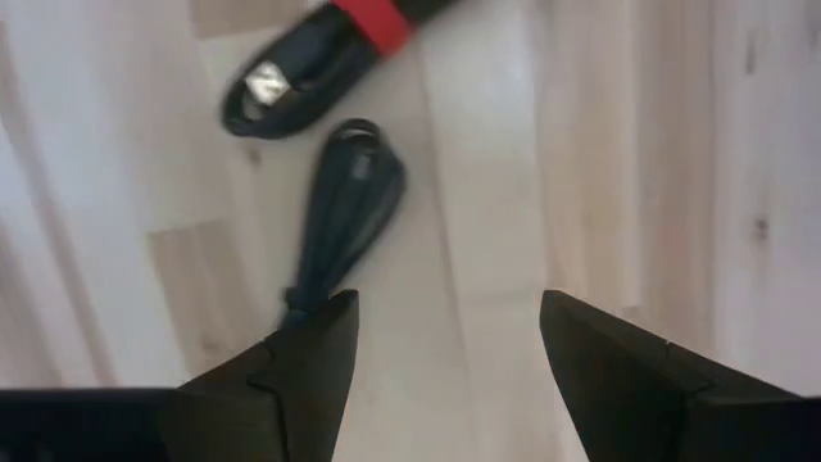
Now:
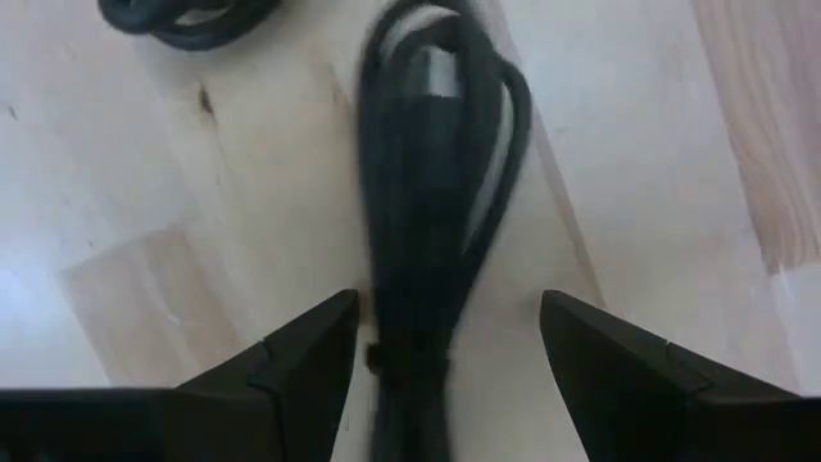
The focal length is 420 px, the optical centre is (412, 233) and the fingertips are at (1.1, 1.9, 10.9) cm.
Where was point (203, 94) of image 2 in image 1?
[254, 152]
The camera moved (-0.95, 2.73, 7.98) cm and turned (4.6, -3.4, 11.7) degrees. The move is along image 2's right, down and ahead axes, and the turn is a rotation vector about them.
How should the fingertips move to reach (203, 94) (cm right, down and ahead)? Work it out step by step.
In image 1: (254, 152)
Lens distortion: small
With the camera's turn undone = (254, 152) rotated by (-4.6, 3.4, -11.7) degrees = (274, 218)
Disparity in y = 218 - 94 = 124 px
Pixels from centre = 218 - 233 = -15 px
Depth = (focal length * move down - pixels from centre * move ahead) / disparity = (420 * 2.73 - (-15) * 7.98) / 124 = (1146.6 - (-119.7)) / 124 = 1266.3 / 124 = 10.2 cm
Right of the camera = (x - centre x) * depth / focal length = (203 - 412) * 10.2 / 420 = -5.1 cm
Down from the camera = (y - centre y) * depth / focal length = (94 - 233) * 10.2 / 420 = -3.4 cm
Offset = (right, down, depth) - fingertips = (-5.1, -3.4, 10.2) - (1.1, 1.9, 10.9) = (-6.2, -5.3, -0.7) cm
Is that point where the fingertips would close? no
